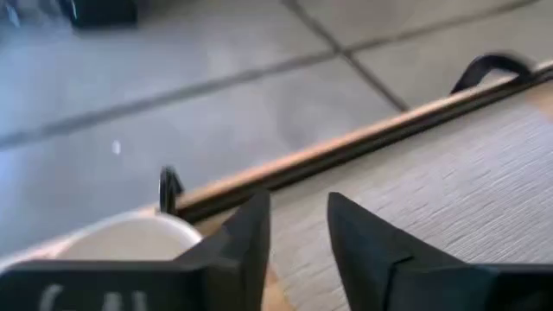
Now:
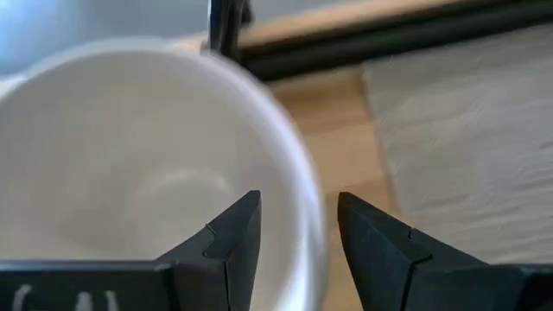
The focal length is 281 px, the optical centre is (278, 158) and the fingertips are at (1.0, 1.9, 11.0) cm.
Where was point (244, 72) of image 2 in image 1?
[180, 220]
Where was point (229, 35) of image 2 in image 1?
[170, 202]
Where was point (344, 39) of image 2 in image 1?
[237, 192]
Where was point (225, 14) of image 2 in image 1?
[168, 190]
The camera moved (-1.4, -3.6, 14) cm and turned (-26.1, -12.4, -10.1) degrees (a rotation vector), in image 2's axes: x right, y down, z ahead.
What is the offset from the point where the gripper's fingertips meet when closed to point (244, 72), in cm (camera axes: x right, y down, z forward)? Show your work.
Match in image 1: (180, 220)
Lens distortion: small
Corrected for the turn = (180, 220) rotated by (26.1, 12.4, 10.1) degrees = (246, 78)
Disparity in y = 78 - 72 = 6 px, too small to triangulate
Depth by eye ≈ 17.9 cm
Right of the camera = (x - centre x) · depth / focal length = (244 - 278) · 17.9 / 281 = -2.2 cm
Down from the camera = (y - centre y) · depth / focal length = (72 - 158) · 17.9 / 281 = -5.5 cm
From the fingertips = (right, down, depth) - fingertips = (-2.2, -5.5, 17.9) - (1.0, 1.9, 11.0) = (-3.2, -7.4, 6.9) cm
Between the fingers? no
